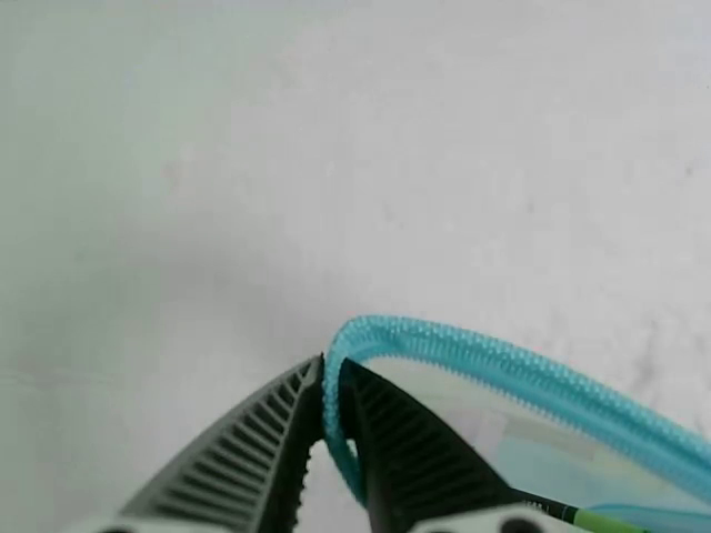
The surface at <466, 491> and the surface at <38, 228>: which is further from the camera?
Answer:
The surface at <38, 228>
Tell me the distance between the camera and the surface at <222, 210>.
Answer:
30.6 cm
How far is the surface at <597, 56> from me, looking through this camera?
Answer:
30.1 cm
What's the as-the-crow-flies distance from the surface at <263, 215> to the surface at <466, 491>?
Answer:
24.3 cm
How far is the surface at <597, 56> away from the surface at <116, 231>?
Answer:
31.0 cm
What distance separates the surface at <201, 405> from the camera?
Answer:
29.2 cm
